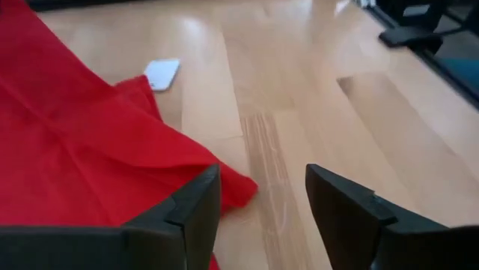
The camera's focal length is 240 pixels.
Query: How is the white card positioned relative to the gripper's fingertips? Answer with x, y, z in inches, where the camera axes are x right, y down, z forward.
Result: (-3.6, -3.6, 5.6)
